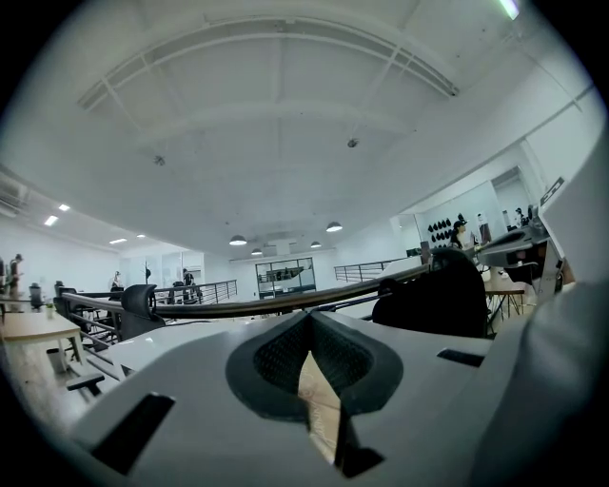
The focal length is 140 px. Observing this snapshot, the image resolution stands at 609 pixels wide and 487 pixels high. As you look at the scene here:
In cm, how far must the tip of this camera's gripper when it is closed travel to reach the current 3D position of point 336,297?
73.8

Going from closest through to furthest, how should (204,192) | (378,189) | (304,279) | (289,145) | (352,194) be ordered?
(289,145) < (204,192) < (378,189) < (352,194) < (304,279)

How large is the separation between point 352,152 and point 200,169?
10.616 feet

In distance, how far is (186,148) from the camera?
1827 mm

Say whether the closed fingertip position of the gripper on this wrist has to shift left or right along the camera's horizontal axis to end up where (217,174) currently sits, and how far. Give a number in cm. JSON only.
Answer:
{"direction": "left", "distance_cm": 191.7}

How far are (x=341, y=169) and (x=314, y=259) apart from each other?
4.760 m

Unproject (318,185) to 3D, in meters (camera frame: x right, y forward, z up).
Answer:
(0.339, 3.734, 1.543)

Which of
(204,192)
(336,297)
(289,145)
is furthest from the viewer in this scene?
(204,192)

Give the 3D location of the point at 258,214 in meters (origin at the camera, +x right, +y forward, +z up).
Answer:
(-1.547, 4.517, 0.924)

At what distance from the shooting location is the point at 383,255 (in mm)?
4374

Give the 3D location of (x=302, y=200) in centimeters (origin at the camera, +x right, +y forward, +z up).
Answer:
(-11.1, 425.6, 129.3)

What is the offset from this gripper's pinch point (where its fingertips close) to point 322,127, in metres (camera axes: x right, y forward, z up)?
(0.282, 2.042, 2.102)

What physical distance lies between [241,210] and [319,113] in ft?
10.898

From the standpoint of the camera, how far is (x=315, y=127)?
2.142 m

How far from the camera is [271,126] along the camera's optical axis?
200.8 centimetres

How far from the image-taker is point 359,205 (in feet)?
15.113

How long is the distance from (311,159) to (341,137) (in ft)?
2.552

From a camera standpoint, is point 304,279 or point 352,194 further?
point 304,279

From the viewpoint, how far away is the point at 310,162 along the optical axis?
294.9cm

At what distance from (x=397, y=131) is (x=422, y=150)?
25.75 inches

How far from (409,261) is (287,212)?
379.6 cm

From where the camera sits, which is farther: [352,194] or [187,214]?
[352,194]

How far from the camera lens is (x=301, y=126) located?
6.866 feet

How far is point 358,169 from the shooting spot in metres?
3.266

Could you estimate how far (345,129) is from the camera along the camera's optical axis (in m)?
2.205

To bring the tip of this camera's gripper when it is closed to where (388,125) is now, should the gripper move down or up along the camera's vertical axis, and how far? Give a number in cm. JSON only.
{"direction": "up", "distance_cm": 228.6}

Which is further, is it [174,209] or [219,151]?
[174,209]
